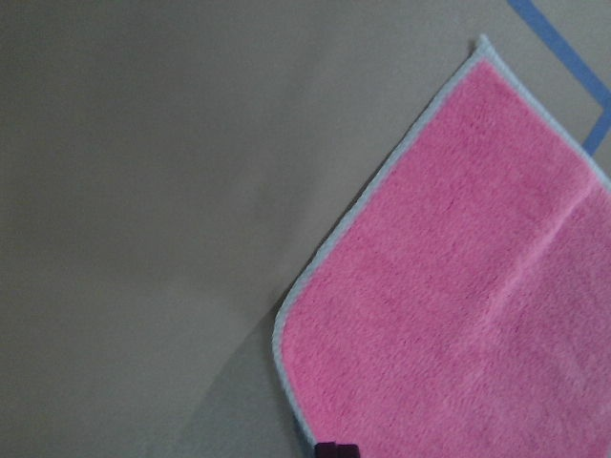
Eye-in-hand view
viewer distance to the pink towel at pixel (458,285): 233mm.
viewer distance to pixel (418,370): 230mm.
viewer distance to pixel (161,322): 203mm.
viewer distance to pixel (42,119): 180mm.
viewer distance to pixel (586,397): 260mm.
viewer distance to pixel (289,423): 225mm.
